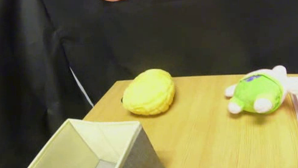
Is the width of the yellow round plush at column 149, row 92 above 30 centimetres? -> no
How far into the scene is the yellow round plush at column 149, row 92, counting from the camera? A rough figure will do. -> approx. 55 centimetres
